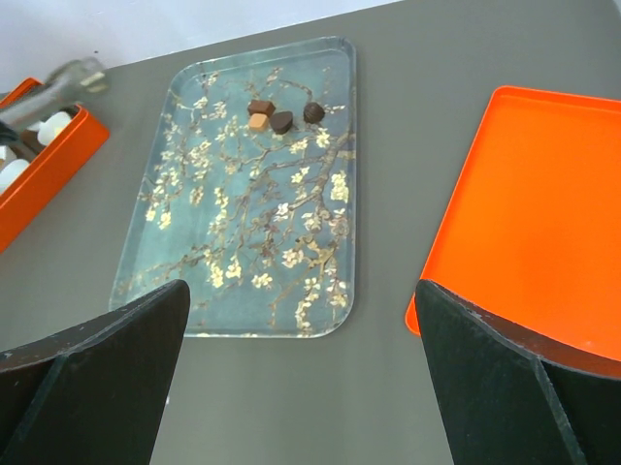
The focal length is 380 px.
The spot at pixel (543, 125) has a depth from the camera of 43.5 cm.
The vector from the spot at pixel (21, 43) to the spot at pixel (543, 125) has a length of 87.1 cm.
From the viewpoint of this photo, the spot at pixel (21, 43) is 69.2 cm away.
The spot at pixel (242, 361) has a depth from the camera of 41.4 cm.
The distance between the lens and the spot at pixel (192, 194) is 52.8 cm.
The camera's distance to the spot at pixel (572, 256) comes out to 36.9 cm.
The depth of the spot at pixel (422, 287) is 14.2 cm.
